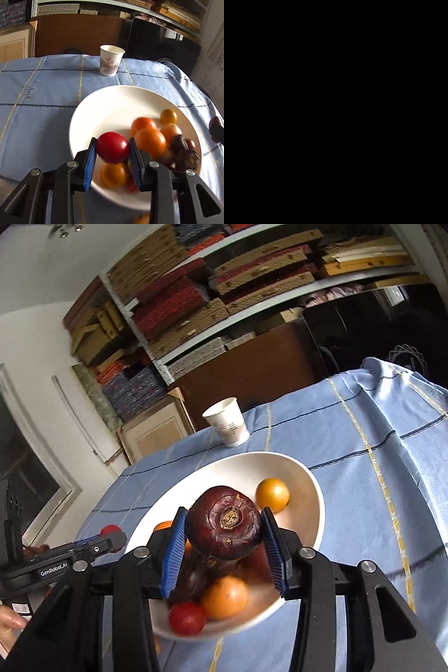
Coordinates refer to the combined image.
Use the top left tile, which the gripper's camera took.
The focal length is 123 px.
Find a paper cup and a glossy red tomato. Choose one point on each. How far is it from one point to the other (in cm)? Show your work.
Paper cup: pixel (111, 60), depth ≈ 32.5 cm
Glossy red tomato: pixel (112, 147), depth ≈ 10.3 cm
Offset in the image plane ≈ 17.5 cm
Depth offset = 32.5 − 10.3 = 22.2 cm
Distance = √(offset in the image plane² + depth offset²) = √(17.5² + 22.2²) = 28.3 cm
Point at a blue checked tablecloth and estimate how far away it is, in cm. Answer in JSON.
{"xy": [20, 107], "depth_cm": 21.6}
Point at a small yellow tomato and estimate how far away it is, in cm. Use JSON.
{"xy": [168, 116], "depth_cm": 23.8}
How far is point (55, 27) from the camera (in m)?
0.81
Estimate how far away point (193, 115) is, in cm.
32.1
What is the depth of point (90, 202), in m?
0.13
